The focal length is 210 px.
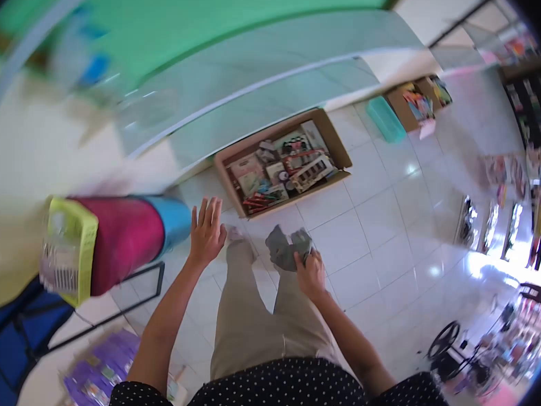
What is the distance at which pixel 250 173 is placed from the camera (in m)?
1.100

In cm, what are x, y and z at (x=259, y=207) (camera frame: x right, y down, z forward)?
(-5.2, 2.2, 103.2)

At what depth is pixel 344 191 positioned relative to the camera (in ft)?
3.802

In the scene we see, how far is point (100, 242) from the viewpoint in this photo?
1.323 ft

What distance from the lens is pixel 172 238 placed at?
2.745 feet

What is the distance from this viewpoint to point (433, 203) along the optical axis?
118.7cm

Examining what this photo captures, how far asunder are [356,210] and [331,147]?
0.391 m

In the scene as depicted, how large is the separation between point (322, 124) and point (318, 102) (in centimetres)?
53.2

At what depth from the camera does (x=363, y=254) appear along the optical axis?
3.813ft

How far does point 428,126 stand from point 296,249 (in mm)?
1218

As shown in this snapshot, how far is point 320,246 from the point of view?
1186 millimetres

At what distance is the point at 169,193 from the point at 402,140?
143.3cm

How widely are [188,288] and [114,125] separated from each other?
335 millimetres

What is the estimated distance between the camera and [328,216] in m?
1.175

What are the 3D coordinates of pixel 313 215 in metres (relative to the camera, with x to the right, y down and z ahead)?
(0.241, 0.068, 1.180)

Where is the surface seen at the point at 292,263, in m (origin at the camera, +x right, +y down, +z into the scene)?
(0.051, 0.141, 0.476)

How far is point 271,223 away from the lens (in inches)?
47.40

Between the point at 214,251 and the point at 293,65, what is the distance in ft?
1.299
